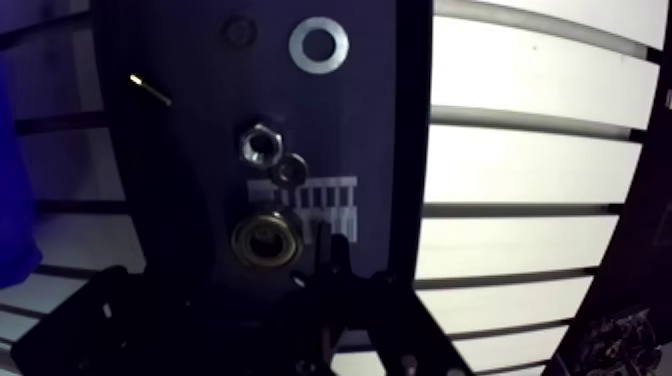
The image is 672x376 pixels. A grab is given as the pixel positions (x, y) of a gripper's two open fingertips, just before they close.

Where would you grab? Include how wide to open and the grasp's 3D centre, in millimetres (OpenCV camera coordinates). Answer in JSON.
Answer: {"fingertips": [[219, 123], [308, 157]], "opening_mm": 41, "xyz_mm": [-29, -25, 161]}

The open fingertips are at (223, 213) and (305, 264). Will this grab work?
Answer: Yes

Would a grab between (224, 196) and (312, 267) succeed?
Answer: Yes

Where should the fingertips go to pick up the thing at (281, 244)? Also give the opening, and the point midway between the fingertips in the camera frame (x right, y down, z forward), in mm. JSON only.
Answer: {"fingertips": [[213, 223], [324, 245]], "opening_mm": 55, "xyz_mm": [-31, 18, 183]}

